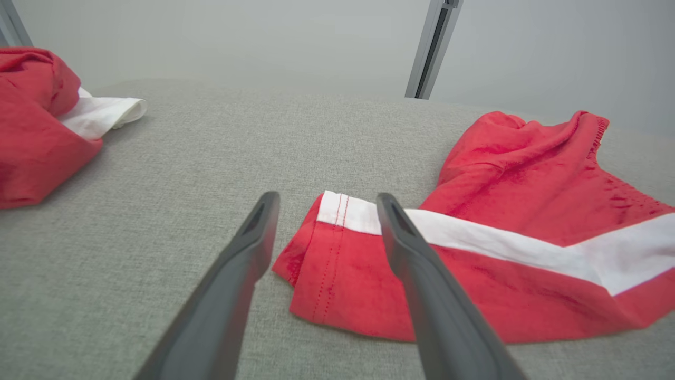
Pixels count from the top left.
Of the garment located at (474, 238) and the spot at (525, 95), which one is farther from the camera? the spot at (525, 95)
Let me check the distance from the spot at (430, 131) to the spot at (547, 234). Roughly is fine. roughly 0.16 metres
